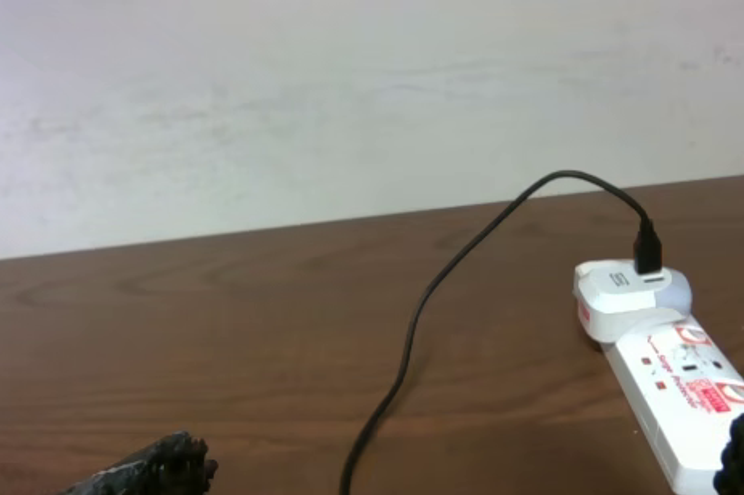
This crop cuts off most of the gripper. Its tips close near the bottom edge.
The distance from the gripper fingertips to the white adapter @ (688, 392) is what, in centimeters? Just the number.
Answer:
24.3
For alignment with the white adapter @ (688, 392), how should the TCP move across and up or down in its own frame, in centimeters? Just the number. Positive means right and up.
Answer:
(13.4, -10.6)
